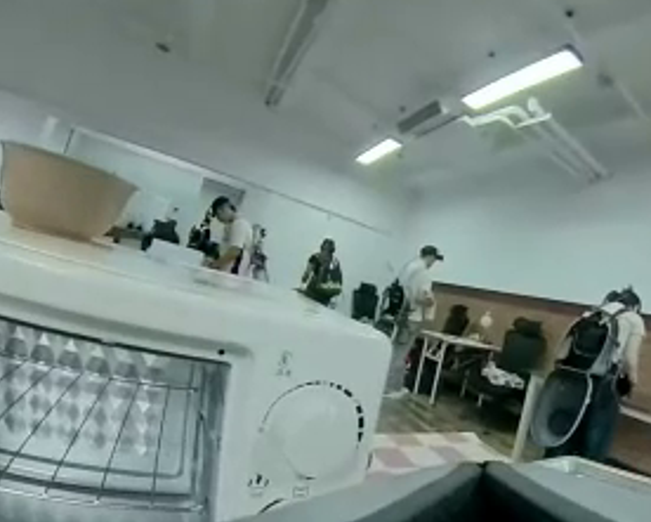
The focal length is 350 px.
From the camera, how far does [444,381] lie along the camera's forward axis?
13.019 ft

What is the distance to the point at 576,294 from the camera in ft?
9.159

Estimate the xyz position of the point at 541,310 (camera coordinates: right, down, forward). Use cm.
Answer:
(219.0, 50.4, 318.1)

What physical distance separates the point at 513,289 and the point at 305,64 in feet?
12.362

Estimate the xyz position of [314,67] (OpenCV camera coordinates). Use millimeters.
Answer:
(-255, -2376, 4385)

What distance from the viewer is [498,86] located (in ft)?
8.100

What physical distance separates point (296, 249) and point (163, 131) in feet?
8.797

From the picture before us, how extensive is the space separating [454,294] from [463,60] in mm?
2963

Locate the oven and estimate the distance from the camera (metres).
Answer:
(262, 388), 0.178 metres

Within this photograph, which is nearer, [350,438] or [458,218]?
[350,438]

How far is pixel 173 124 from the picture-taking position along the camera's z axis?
554.5 cm

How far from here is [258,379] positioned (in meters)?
0.178

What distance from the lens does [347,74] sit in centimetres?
429.3

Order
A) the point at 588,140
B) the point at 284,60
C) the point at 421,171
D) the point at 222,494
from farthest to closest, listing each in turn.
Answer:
the point at 421,171 → the point at 284,60 → the point at 588,140 → the point at 222,494

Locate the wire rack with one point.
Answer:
[15,412]

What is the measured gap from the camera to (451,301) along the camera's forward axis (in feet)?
15.405

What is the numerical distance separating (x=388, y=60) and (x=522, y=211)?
2.318 metres

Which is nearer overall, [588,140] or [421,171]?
[588,140]

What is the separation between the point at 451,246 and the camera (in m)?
4.933
